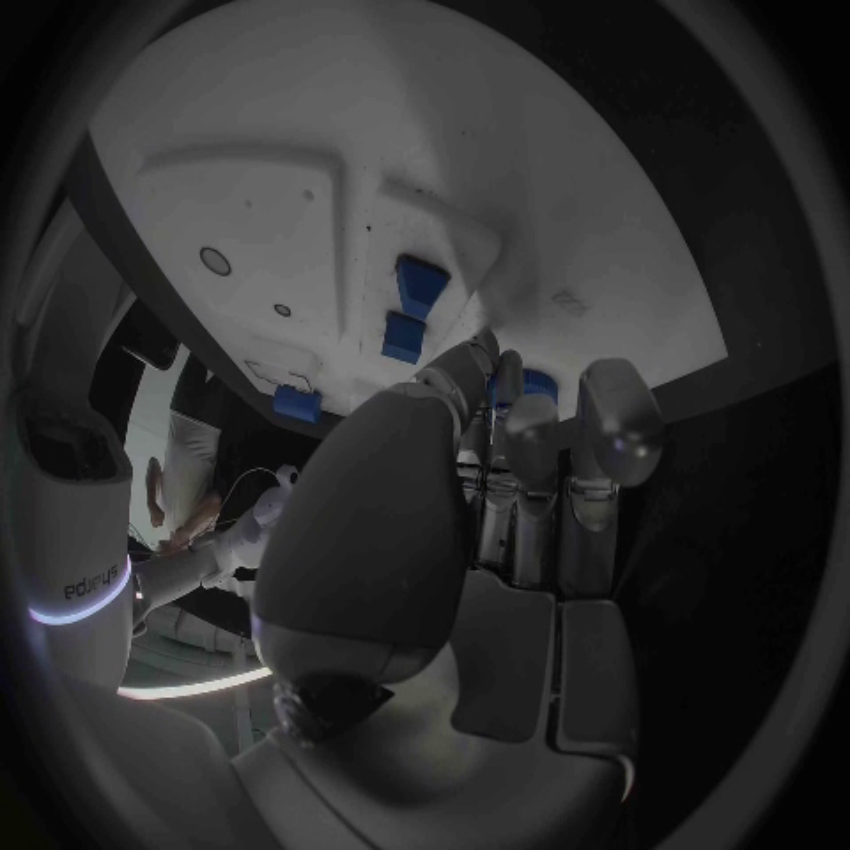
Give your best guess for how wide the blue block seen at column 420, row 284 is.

1.7cm.

